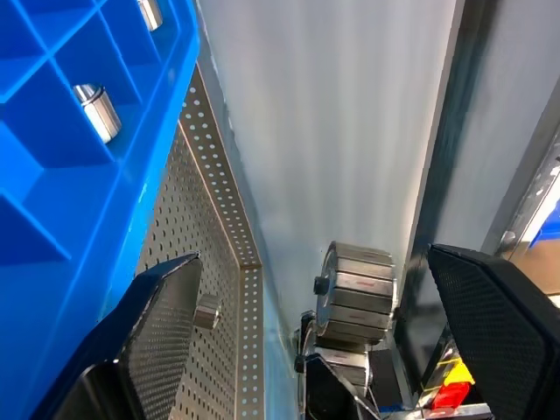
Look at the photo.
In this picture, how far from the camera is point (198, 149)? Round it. 51 cm.
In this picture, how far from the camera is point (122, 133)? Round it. 16 cm.
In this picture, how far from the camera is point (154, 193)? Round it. 15 cm.
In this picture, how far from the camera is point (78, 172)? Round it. 15 cm.
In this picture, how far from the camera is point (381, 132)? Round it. 63 cm.
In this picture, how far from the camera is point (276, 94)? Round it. 56 cm.
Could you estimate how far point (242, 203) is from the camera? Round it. 62 cm.
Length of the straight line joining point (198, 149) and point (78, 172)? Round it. 37 cm.
